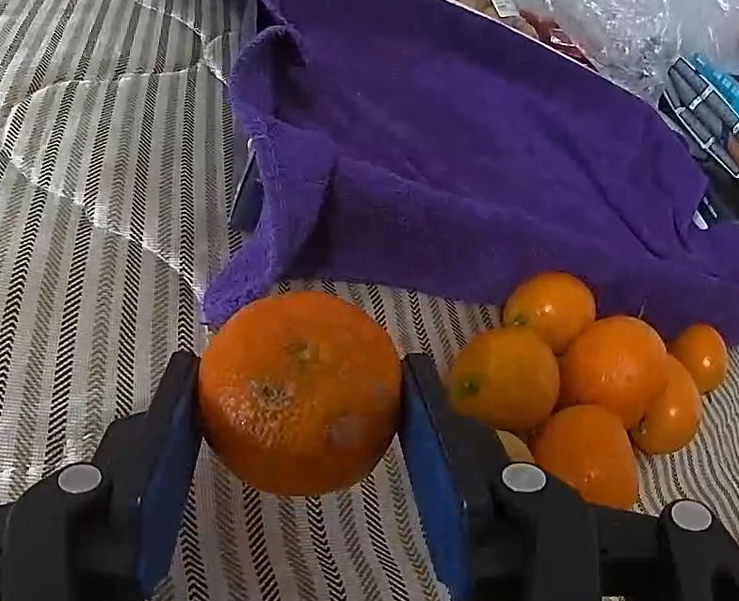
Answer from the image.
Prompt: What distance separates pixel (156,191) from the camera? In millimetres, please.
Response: 179 millimetres

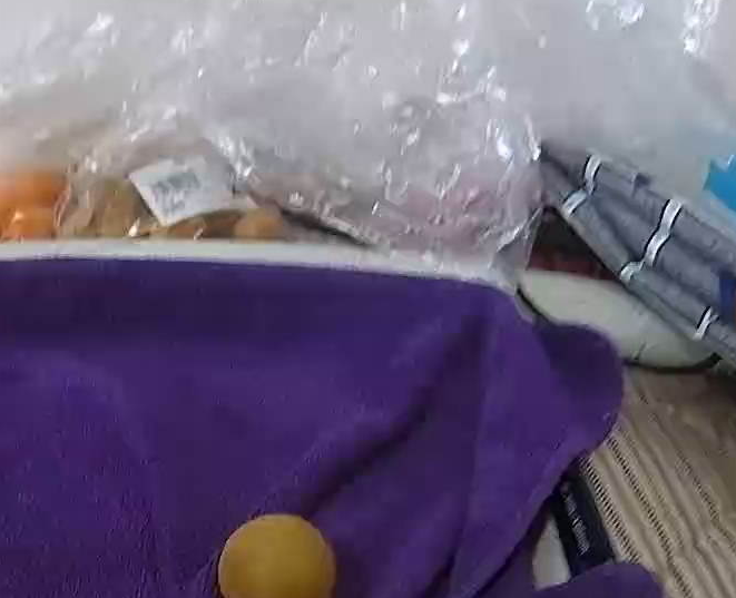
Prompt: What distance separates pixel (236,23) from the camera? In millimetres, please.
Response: 333 millimetres

